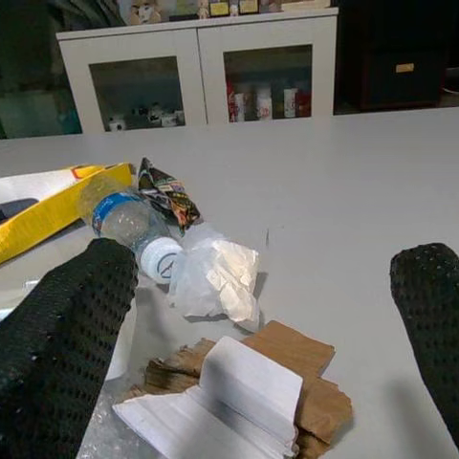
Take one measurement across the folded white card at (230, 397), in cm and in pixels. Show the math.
True size ≈ 6.7 cm
Endpoints: (135, 397), (297, 397)
Size in pixels = 297 - 135 = 162 px
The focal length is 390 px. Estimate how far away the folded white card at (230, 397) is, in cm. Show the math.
Depth = focal length · true size / size in pixels = 390 · 6.7 / 162 = 16.1 cm
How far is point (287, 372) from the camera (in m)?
0.156
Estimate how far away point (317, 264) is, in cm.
28.2
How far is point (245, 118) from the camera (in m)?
1.160
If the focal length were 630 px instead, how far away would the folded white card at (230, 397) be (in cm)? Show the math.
Depth = focal length · true size / size in pixels = 630 · 6.7 / 162 = 26.1 cm
